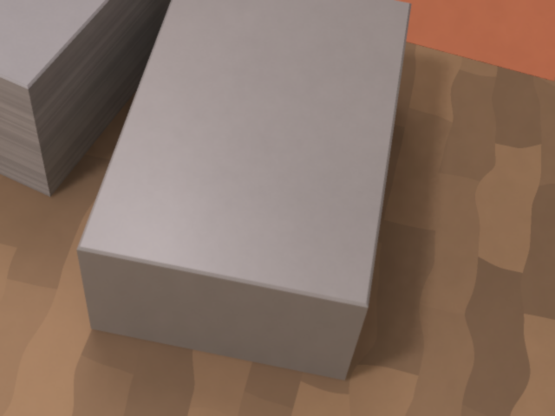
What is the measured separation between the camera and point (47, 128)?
1.011 feet

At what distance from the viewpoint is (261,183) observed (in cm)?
28.1

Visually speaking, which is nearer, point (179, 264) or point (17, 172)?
point (179, 264)

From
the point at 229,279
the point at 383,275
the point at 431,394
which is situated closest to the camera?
the point at 229,279

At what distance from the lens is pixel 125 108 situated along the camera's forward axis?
0.360 metres

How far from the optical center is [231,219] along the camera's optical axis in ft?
0.894

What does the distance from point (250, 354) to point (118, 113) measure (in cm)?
11.8

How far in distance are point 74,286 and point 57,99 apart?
0.064 meters

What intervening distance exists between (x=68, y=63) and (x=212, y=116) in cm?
5.2

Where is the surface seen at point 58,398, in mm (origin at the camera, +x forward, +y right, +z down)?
(288, -69, 60)

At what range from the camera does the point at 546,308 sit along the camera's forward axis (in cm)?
32.1

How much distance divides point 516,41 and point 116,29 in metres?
0.179

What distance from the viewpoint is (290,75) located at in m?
0.309

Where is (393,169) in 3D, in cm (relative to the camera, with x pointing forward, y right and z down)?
(35.3, 4.5, -1.5)

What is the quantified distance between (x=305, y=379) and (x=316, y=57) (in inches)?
4.31

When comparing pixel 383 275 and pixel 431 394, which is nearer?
pixel 431 394

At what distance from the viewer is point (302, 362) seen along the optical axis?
0.294 m

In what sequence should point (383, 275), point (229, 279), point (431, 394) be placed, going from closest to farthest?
point (229, 279) < point (431, 394) < point (383, 275)

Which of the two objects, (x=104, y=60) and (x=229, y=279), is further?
(x=104, y=60)

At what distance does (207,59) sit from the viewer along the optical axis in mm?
311

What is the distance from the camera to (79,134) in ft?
1.093

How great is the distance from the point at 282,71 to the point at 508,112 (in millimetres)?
114

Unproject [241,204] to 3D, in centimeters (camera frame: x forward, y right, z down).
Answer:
(27.6, -1.1, -0.1)
